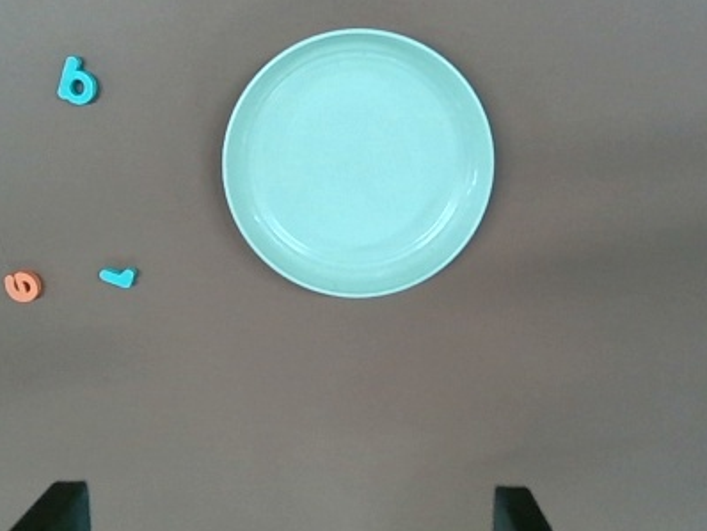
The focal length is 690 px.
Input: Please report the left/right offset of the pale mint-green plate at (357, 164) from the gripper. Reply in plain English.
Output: Roughly 25 millimeters right.
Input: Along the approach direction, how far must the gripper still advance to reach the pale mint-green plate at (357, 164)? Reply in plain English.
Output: Something like 372 millimeters.
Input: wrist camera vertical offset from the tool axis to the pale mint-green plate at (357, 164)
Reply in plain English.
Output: Jog 84 millimeters up.
